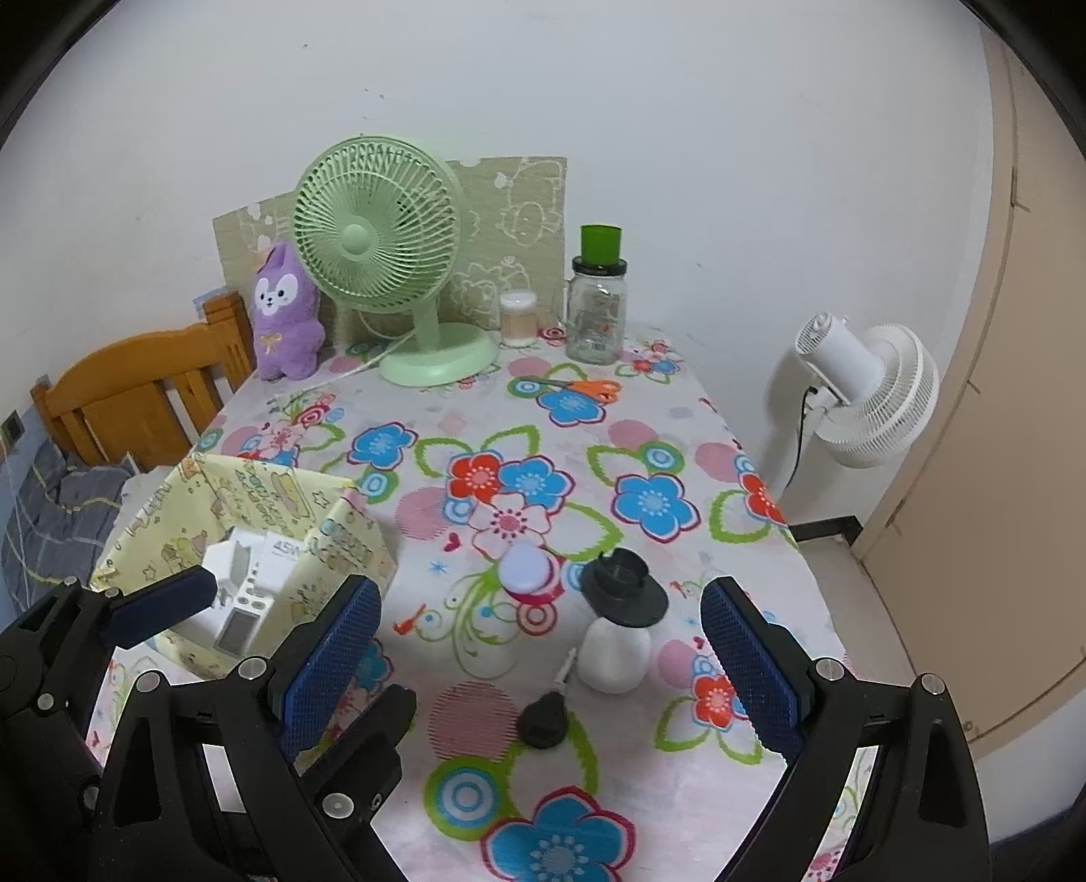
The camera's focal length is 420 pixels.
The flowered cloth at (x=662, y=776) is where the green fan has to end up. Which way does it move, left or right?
right
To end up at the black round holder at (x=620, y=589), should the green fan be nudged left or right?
right
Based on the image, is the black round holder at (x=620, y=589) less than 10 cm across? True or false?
true
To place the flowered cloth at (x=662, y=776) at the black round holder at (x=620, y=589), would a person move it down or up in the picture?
up
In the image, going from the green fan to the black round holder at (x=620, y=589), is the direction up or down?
down
